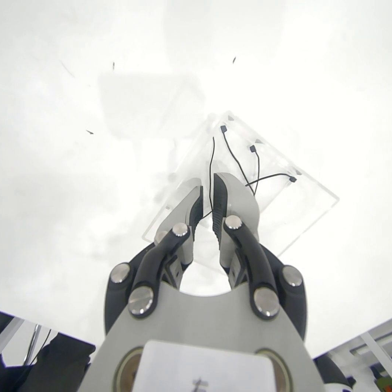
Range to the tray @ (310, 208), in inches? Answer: I'd estimate 6.1 inches.
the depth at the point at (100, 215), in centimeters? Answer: About 15.6 centimeters from the camera.
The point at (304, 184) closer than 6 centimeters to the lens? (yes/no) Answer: no
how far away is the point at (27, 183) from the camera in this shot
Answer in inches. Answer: 5.5 inches or so.
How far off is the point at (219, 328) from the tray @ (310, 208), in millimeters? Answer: Approximately 146 millimeters.
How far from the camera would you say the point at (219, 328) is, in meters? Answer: Maybe 0.055 meters.
